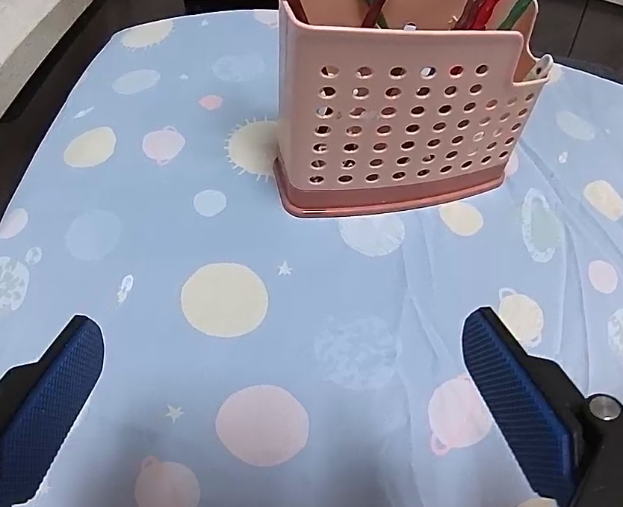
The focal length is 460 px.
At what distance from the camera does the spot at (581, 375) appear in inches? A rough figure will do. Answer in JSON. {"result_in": 10}
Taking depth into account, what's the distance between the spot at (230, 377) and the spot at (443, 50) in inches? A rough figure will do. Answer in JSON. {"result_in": 8}
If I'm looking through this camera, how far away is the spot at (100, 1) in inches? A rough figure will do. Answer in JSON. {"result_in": 20}
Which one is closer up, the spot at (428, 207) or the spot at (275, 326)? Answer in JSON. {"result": "spot at (275, 326)"}
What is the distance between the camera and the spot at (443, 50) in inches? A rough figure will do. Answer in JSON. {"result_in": 9}
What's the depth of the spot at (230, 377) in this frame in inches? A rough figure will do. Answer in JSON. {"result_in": 10}
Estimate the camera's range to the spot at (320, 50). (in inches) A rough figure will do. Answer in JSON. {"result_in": 9}
